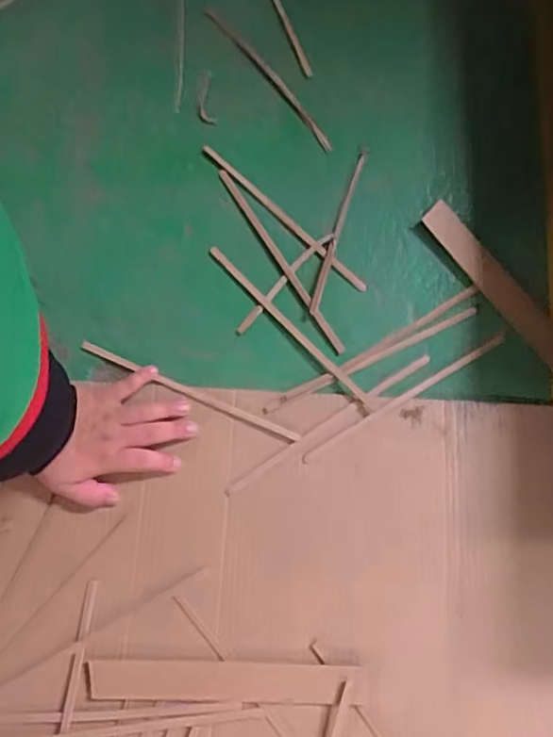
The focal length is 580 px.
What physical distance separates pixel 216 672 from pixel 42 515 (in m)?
0.215

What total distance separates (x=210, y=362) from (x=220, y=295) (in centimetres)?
7.2

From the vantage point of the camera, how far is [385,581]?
1.771ft

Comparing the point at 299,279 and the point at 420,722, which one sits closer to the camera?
the point at 420,722

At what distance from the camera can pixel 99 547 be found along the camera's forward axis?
547 mm

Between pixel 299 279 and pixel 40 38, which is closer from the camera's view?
pixel 299 279

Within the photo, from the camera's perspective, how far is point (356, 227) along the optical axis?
0.624 metres

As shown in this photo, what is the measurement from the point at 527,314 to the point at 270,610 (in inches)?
15.33

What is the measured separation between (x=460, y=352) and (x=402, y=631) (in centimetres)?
27.2

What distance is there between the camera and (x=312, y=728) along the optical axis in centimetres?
50.8

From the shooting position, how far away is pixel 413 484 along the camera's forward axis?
562 millimetres

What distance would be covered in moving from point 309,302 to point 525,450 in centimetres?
26.1

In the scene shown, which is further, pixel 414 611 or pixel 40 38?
pixel 40 38

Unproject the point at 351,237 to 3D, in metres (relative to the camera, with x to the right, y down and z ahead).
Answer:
(0.081, -0.142, 0.630)

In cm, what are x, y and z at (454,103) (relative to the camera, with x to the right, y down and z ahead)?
(36.9, -55.1, 121.2)

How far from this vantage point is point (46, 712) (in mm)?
508

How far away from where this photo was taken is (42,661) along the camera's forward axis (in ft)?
1.698

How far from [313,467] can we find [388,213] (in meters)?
0.272

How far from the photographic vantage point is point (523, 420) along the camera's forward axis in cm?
57.8

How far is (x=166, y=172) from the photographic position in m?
0.667

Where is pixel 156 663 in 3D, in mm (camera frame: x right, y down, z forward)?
(-107, 262, 519)
